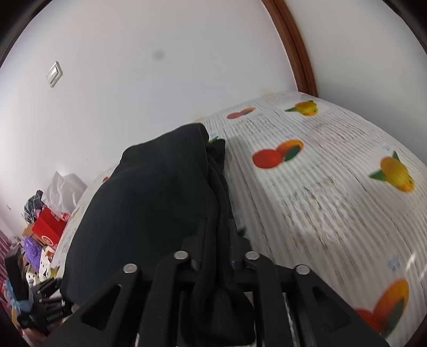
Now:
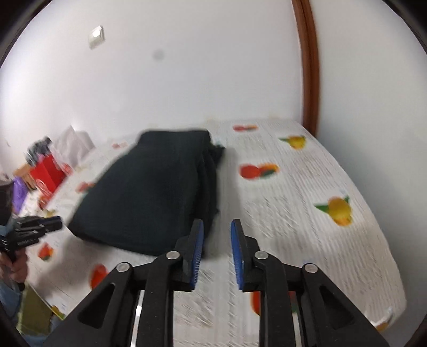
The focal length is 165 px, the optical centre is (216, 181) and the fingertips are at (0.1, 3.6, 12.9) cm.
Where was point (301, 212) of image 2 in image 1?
[358, 190]
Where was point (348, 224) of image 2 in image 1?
[413, 186]
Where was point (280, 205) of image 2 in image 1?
[328, 191]
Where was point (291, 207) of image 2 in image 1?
[344, 188]
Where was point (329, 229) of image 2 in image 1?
[399, 201]
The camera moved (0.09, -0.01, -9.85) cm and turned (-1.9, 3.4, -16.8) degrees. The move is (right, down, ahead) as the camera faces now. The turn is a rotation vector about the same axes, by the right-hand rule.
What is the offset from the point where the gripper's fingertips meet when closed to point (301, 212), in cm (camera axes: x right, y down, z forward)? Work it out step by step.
Match in image 1: (358, 190)
Lens distortion: too large to triangulate
Depth ≈ 23.6 cm
Right of the camera ≈ 13.7 cm
Down from the camera ≈ 5.0 cm
Offset = (right, down, depth) − fingertips = (13.7, 5.0, 23.6) − (0.1, 3.6, 12.9) = (13.6, 1.4, 10.7) cm
If I closed now, would that point be between the fingertips? no
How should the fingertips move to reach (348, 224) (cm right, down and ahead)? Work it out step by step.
Match in image 1: (413, 186)
Lens distortion: too large to triangulate
Depth ≈ 19.7 cm
Right of the camera ≈ 21.7 cm
Down from the camera ≈ 7.0 cm
Offset = (right, down, depth) − fingertips = (21.7, 7.0, 19.7) − (0.1, 3.6, 12.9) = (21.6, 3.4, 6.8) cm
If I closed now, would that point be between the fingertips? no
